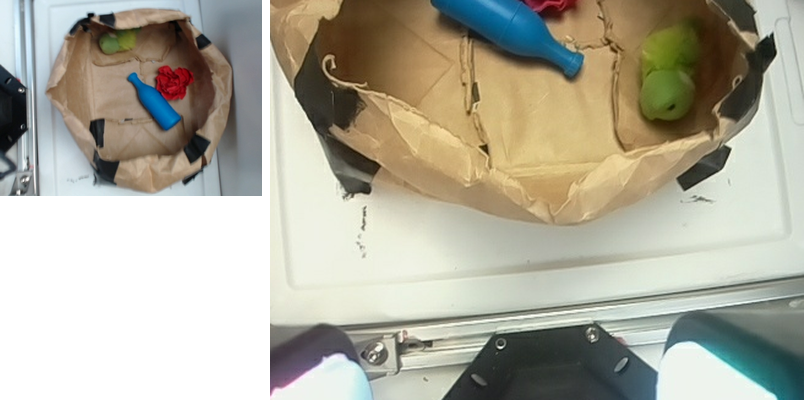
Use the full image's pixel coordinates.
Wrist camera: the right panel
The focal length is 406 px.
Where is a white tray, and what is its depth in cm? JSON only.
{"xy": [495, 263], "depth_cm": 27.9}
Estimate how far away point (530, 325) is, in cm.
27.5
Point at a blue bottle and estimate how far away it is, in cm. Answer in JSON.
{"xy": [500, 19], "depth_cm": 26.6}
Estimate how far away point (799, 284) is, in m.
0.274
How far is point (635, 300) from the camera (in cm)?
27.7
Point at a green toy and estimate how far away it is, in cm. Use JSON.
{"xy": [667, 79], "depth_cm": 25.5}
